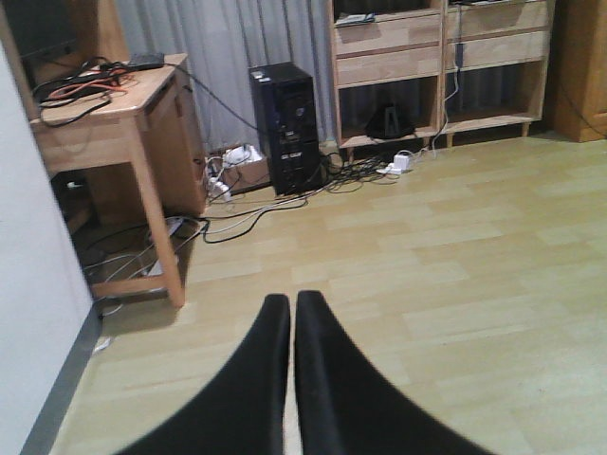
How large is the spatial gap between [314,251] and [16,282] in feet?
3.52

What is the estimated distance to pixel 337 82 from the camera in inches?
98.91

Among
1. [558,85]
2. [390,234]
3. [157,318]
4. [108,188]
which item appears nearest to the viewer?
[157,318]

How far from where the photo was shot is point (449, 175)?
241.6 cm

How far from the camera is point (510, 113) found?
9.322 ft

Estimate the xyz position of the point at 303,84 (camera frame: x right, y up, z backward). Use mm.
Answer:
(60, 582, -2216)

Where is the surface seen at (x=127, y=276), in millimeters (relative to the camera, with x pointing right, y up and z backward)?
(-654, -272, -1894)

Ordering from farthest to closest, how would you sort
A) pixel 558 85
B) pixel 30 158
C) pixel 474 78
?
pixel 474 78 > pixel 558 85 > pixel 30 158

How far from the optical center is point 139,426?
1239 millimetres

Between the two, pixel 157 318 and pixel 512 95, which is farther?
pixel 512 95

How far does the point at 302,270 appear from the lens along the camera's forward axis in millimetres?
1804

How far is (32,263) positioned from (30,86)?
589 millimetres

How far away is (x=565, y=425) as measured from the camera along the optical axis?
109.3cm

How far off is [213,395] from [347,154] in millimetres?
2767

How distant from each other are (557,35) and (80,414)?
2.89 metres

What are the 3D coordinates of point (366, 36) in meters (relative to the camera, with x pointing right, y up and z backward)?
(0.386, 0.883, -2.424)

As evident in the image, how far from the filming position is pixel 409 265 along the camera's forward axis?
1.74 m

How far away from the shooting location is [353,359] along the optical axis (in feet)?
0.29

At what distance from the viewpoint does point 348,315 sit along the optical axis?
1.53m

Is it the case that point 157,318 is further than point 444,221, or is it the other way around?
point 444,221

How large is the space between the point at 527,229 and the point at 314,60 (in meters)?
1.60

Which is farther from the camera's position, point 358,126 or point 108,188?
point 358,126

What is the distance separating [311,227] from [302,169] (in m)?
0.41
